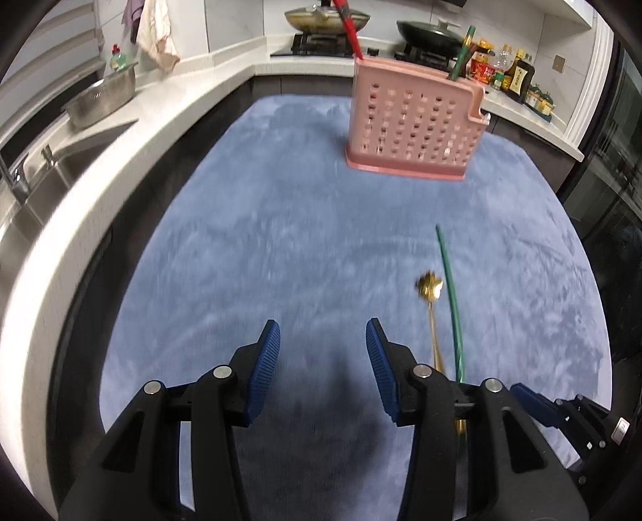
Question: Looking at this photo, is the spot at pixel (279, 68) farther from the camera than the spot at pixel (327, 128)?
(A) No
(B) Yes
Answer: B

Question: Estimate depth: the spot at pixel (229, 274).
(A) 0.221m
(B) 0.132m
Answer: A

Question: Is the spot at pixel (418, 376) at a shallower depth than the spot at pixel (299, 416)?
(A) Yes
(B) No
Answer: A

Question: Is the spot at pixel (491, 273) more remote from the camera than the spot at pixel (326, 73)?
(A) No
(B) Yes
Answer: A

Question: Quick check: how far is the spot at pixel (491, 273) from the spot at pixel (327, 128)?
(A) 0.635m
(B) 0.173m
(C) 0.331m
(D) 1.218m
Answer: C

